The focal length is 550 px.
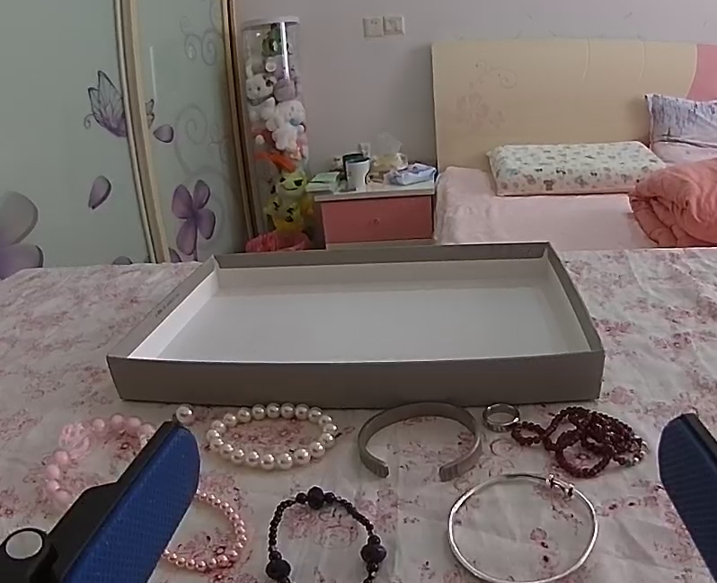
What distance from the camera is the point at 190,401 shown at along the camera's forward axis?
1.171 ft

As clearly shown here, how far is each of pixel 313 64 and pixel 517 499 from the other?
7.689ft

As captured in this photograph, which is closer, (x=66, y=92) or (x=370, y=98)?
(x=66, y=92)

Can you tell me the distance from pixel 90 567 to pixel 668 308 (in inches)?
17.87

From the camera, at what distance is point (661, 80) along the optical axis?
79.12 inches

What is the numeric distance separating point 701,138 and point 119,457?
235.9 centimetres

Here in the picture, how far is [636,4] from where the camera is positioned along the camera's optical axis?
6.462 feet

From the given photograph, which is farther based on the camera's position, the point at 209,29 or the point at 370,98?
the point at 370,98

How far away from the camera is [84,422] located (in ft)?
1.134

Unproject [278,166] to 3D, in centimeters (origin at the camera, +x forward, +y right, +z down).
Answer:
(229.9, -34.3, -52.3)

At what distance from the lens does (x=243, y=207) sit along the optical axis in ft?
8.226

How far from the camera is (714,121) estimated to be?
6.271 ft

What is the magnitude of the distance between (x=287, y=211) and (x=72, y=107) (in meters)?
1.140

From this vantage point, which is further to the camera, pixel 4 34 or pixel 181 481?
pixel 4 34

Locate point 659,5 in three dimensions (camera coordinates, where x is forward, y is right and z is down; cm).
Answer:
(194.7, 129.5, -126.5)

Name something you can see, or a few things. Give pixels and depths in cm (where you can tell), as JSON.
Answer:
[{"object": "dark red beads", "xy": [580, 438], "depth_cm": 28.0}, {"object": "silver cuff", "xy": [420, 441], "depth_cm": 30.5}, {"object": "thin silver bangle", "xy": [524, 531]}, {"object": "small ring", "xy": [500, 416]}, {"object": "grey tray", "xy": [356, 378], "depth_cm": 32.7}, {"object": "black bead bracelet", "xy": [326, 549]}]

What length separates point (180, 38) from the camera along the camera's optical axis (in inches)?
72.71

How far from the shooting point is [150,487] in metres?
0.091
